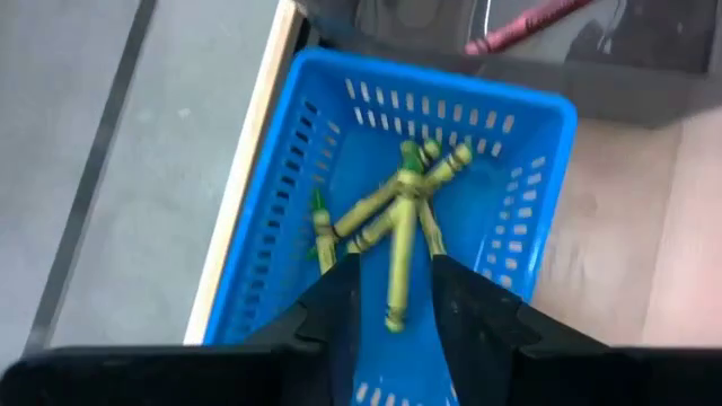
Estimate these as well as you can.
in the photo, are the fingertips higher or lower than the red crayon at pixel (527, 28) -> lower
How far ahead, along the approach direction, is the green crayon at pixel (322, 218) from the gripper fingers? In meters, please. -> 0.073 m
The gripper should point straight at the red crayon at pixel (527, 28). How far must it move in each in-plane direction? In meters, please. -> 0.075 m to the right, 0.078 m up
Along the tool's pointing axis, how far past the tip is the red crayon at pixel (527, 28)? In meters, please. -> 0.114 m
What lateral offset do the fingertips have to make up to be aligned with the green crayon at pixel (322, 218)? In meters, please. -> 0.031 m to the left
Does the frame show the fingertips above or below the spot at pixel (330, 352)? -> above
